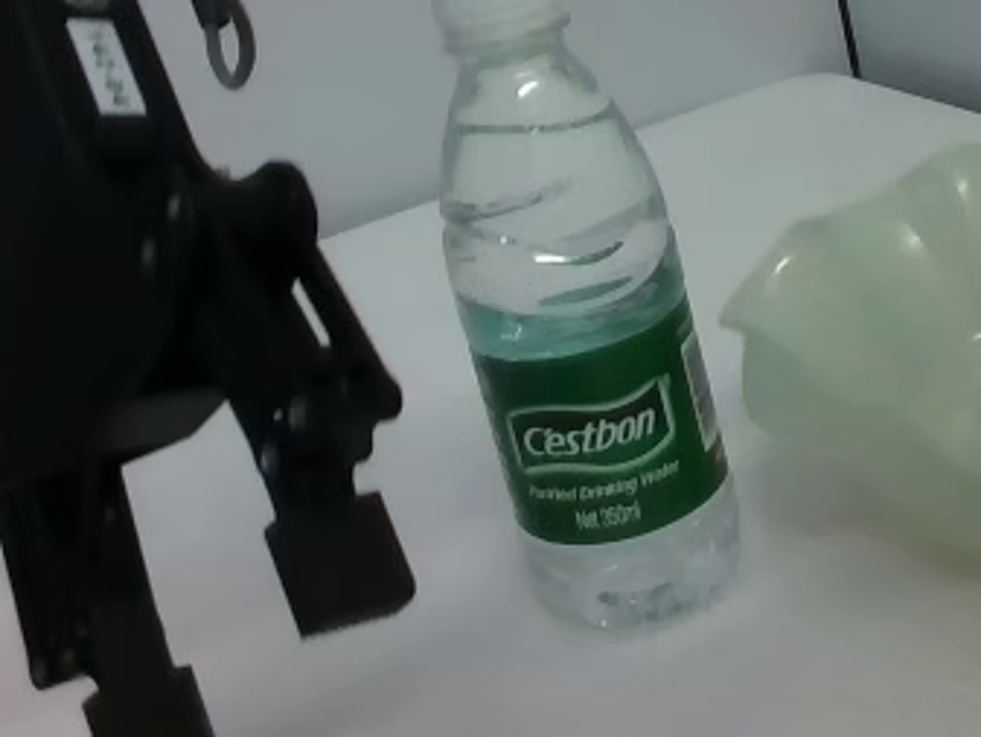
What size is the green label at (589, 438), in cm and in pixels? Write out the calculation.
True size: about 5.6 cm
Edge pixels: (503, 461), (711, 408)
Size in the image = sqrt((711 - 503)^2 + (461 - 408)^2) = 215 px
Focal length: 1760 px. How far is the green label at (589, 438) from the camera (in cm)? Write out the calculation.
Distance from the camera = focal length * true size / size in the image = 1760 * 5.6 / 215 = 45.8 cm
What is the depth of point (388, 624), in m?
0.499
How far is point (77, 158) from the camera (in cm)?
31.9
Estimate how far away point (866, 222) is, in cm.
56.2
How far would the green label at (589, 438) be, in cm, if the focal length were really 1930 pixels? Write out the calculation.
Distance from the camera = focal length * true size / size in the image = 1930 * 5.6 / 215 = 50.3 cm
